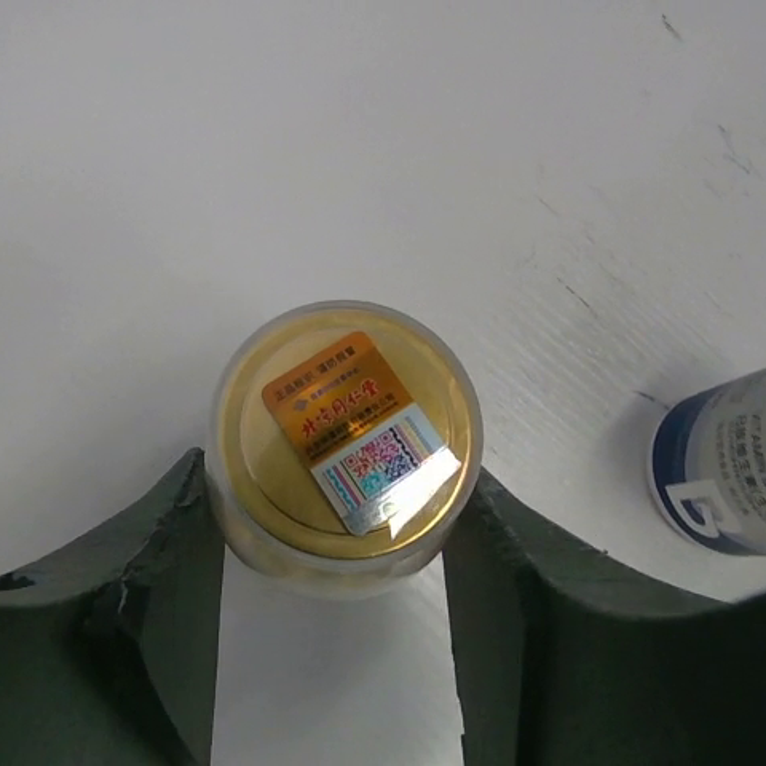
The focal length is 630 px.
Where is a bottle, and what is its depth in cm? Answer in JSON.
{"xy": [749, 458], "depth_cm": 14.8}
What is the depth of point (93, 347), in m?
0.182
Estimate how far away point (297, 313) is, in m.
0.093
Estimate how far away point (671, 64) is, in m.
0.232
